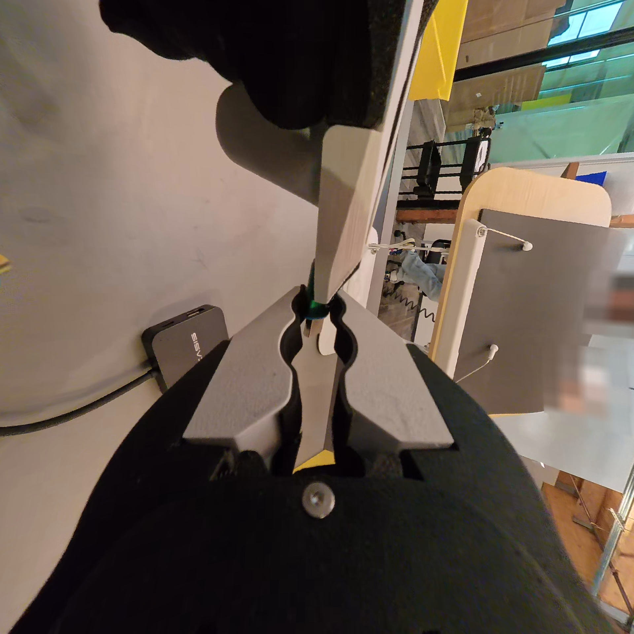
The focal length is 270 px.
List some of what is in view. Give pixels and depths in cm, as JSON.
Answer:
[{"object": "pale table", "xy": [103, 205], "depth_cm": 15.3}, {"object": "flat dark grey switch box", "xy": [187, 343], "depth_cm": 20.2}]

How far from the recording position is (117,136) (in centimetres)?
15.2

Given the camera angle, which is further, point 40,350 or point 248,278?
point 248,278

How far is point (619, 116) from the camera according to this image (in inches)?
123.54

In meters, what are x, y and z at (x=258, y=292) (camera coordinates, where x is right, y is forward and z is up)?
(-0.060, 0.274, 0.025)

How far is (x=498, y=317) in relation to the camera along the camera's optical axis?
0.36m

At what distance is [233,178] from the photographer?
0.729 ft

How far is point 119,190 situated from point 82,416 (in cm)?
14.0

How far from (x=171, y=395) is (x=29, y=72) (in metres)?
0.17

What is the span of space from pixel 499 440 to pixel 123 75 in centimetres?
24.0

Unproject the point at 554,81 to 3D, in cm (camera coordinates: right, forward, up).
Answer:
(329.4, 369.3, 327.5)

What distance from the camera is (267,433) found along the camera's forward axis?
0.07 m

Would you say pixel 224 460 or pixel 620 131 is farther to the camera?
pixel 620 131

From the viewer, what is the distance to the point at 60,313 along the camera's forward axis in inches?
5.77

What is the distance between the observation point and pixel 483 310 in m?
0.35

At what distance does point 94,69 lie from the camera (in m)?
0.14

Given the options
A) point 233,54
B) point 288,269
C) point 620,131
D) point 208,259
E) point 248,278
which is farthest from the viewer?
point 620,131
